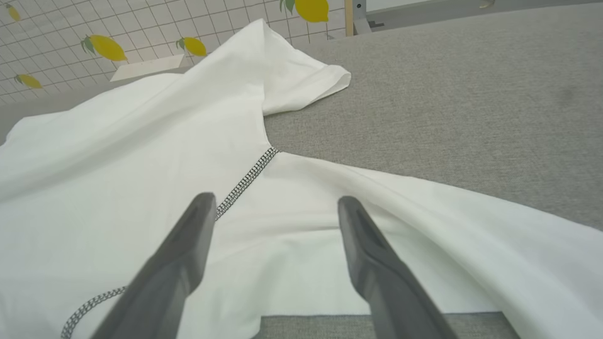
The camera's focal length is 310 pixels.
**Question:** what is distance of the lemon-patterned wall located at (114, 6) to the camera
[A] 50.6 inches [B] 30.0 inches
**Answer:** B

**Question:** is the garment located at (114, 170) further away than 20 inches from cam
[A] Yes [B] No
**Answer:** B

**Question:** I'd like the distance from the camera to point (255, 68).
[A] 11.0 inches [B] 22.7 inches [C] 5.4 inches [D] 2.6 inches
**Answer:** A

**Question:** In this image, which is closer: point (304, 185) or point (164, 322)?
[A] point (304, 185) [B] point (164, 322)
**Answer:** B

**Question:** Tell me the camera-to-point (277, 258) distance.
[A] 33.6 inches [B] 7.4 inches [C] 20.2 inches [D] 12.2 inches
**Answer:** B

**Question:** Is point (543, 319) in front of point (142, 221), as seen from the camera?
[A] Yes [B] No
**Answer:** A

